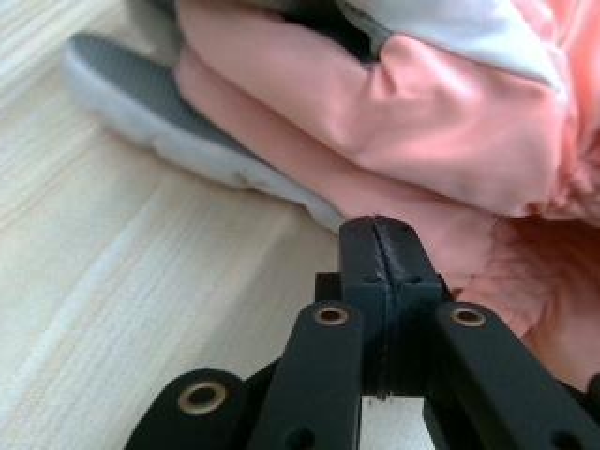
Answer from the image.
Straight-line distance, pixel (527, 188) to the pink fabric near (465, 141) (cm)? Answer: Around 2.1 centimeters.
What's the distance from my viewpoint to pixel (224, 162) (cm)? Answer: I'd estimate 13.9 centimeters.
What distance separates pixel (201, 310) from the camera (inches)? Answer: I'd estimate 5.0 inches.
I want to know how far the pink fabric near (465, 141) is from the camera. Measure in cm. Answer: 10.6 centimeters from the camera.
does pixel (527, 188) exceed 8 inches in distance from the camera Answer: No.
